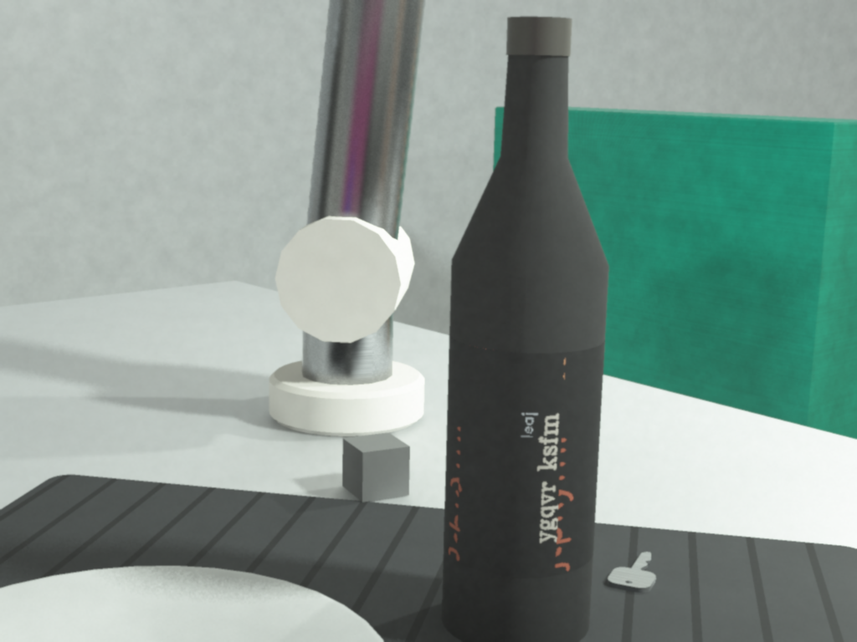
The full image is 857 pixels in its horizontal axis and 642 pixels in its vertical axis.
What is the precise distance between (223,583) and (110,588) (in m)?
0.057

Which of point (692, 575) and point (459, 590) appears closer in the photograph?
point (459, 590)

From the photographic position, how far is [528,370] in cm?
54.5

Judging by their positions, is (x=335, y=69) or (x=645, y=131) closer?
(x=335, y=69)

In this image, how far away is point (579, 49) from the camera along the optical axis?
4663 mm

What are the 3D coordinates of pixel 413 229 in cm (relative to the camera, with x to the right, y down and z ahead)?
(-5.9, -34.7, 448.0)

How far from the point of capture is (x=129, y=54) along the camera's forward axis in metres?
3.883

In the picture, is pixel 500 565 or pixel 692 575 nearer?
pixel 500 565

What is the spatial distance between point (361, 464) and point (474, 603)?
0.210m

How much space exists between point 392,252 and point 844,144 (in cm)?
160.0

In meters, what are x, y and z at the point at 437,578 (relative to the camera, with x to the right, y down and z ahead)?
(0.005, 0.143, 0.658)

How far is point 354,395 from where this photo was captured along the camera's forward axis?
90.8 centimetres

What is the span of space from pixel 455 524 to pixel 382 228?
1.246 ft

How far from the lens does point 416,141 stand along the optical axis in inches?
173.87

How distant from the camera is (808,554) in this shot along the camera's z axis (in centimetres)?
70.4

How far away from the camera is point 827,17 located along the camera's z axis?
5.210m

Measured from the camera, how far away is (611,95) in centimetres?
477.2
